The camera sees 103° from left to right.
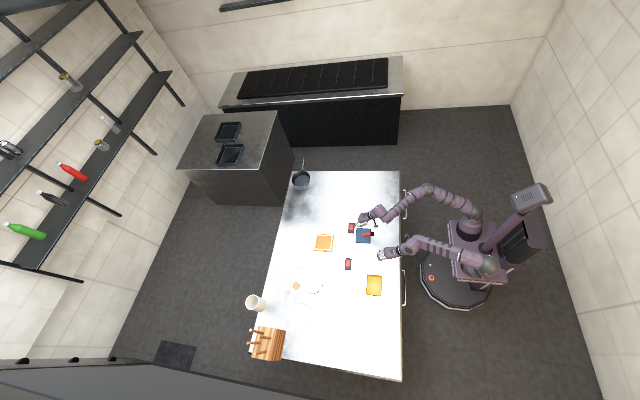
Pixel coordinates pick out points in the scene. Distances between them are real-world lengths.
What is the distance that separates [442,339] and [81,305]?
3.541 meters

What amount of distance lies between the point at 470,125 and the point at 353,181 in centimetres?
225.8

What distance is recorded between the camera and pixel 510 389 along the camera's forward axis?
2.081 meters

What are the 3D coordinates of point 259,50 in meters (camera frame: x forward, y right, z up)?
(3.386, -0.800, 1.978)

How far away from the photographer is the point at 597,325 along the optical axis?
6.645ft

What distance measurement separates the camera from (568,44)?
7.980 ft

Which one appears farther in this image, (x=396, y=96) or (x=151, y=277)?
(x=151, y=277)

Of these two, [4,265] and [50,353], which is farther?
[50,353]

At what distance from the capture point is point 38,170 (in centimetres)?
208.1

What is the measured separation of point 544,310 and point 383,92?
8.593 ft

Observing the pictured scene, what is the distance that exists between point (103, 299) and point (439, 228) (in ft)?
12.375

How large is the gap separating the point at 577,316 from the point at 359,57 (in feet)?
11.456

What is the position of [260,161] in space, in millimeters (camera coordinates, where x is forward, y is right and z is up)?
(2699, -627, 406)

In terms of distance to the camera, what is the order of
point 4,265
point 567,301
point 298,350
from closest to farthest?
point 298,350 < point 4,265 < point 567,301

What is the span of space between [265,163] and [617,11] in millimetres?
3152

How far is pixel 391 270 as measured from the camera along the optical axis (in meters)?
1.881

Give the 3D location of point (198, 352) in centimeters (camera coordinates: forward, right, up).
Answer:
(269.0, -127.7, -160.3)

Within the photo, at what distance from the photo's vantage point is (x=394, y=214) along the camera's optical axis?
1694 mm

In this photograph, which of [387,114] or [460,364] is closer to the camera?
[460,364]

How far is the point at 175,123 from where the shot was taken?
3.684m

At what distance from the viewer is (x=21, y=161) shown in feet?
6.227

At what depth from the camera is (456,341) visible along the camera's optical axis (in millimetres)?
2310

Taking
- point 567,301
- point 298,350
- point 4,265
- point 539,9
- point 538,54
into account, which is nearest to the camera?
point 298,350
